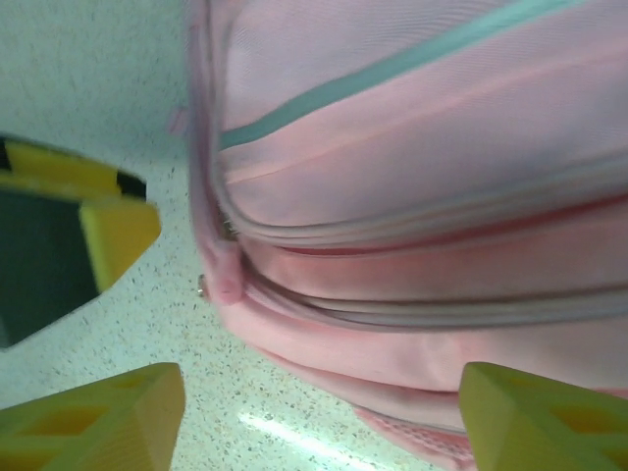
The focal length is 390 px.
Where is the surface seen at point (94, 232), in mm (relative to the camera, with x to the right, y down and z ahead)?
(-77, -3, 133)

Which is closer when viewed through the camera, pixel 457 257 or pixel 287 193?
pixel 457 257

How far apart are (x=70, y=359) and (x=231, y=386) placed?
0.593 feet

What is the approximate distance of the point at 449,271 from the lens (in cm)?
13.7

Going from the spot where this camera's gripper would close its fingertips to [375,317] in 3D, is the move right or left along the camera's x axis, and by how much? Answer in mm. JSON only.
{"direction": "right", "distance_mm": 23}

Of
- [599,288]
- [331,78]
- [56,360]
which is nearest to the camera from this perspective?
[599,288]

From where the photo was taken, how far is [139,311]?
33.5 cm

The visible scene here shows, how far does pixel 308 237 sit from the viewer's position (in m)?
0.16

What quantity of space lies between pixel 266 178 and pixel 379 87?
0.06 metres

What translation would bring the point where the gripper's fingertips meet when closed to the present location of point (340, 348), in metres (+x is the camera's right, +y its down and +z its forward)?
(0.009, 0.012, 0.072)

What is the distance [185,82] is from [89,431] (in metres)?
0.35

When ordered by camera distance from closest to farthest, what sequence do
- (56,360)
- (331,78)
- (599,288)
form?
1. (599,288)
2. (331,78)
3. (56,360)

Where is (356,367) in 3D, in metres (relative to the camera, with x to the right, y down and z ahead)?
(0.018, 0.055, 0.164)

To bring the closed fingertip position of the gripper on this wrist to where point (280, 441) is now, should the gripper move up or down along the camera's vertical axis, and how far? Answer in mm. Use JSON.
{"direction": "down", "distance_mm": 107}

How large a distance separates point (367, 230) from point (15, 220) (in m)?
0.12

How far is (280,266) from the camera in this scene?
0.17m

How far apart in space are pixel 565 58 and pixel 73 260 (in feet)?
0.57

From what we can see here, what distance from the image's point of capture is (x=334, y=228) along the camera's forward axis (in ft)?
0.50

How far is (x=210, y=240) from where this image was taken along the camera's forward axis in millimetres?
182

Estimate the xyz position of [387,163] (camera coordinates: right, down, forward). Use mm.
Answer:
(26, -28, 140)

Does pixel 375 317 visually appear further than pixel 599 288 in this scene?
Yes

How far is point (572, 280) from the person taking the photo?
0.389 ft

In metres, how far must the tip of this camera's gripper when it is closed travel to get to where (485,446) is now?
0.04

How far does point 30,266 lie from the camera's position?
12.6 cm

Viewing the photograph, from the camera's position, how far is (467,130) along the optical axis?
12.6cm

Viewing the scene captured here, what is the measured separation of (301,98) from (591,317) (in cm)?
13.5

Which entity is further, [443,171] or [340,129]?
[340,129]
